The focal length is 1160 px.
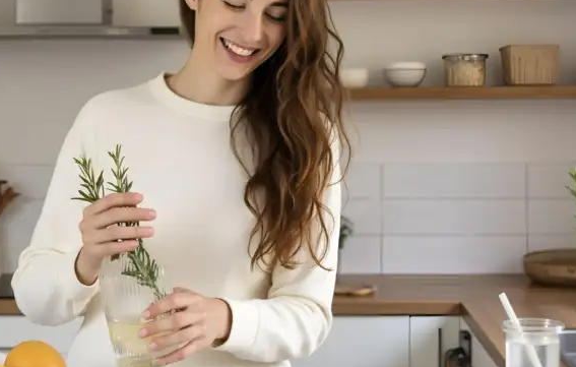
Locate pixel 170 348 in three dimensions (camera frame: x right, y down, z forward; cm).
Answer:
(-16, 23, 161)

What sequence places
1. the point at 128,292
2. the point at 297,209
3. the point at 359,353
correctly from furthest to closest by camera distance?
the point at 359,353, the point at 297,209, the point at 128,292

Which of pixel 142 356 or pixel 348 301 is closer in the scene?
pixel 142 356

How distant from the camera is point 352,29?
3.87 m

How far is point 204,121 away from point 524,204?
2.08 m

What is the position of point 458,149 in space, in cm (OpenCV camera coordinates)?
(57, -11, 390)

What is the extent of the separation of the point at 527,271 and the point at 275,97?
1.85m

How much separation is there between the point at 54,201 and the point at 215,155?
0.94ft

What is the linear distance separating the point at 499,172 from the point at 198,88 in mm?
2025

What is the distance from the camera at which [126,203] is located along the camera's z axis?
159 cm

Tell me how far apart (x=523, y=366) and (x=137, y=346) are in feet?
1.85

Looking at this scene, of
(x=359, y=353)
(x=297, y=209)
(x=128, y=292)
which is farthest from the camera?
(x=359, y=353)

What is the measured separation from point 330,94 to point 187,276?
0.42 m

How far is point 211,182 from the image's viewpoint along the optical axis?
199cm

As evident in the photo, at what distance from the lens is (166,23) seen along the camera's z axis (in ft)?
12.7

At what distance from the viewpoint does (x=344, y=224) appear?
3.79m

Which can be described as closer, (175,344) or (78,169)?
(175,344)

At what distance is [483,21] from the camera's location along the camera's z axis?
385 centimetres

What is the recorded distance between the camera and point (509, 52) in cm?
365

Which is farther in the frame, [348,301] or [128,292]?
[348,301]

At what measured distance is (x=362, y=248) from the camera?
3.91 m

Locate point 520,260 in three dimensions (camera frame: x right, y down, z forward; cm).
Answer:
(78, 26, 390)

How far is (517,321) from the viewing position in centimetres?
124
